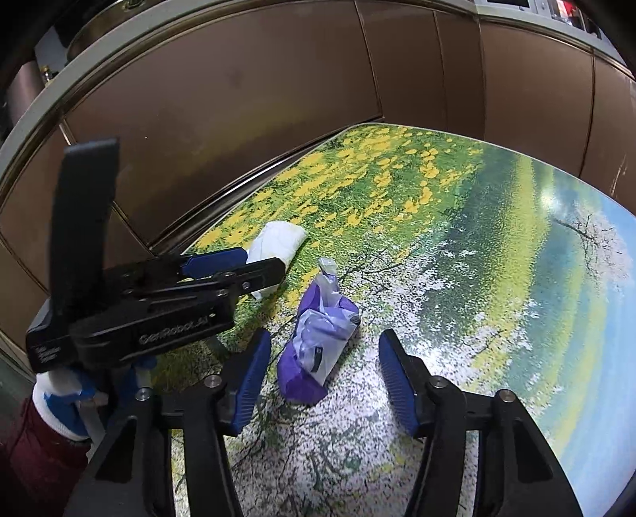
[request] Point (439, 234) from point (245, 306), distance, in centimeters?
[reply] 16 cm
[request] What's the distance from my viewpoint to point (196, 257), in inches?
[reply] Close to 7 in.
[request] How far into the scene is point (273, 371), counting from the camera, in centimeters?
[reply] Estimated at 14 cm.
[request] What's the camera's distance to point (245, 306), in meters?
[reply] It's 0.18 m away.
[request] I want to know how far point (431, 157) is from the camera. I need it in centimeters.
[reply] 25 cm or so.
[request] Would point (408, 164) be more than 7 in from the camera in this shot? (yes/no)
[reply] Yes
